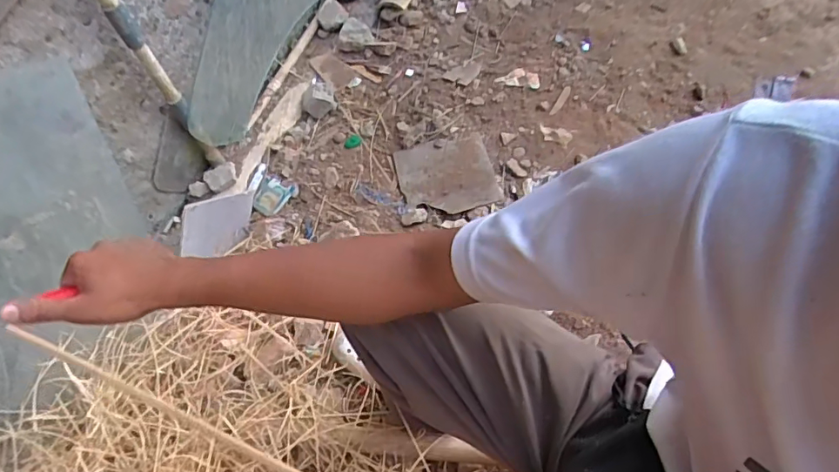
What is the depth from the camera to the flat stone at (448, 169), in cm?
119.7
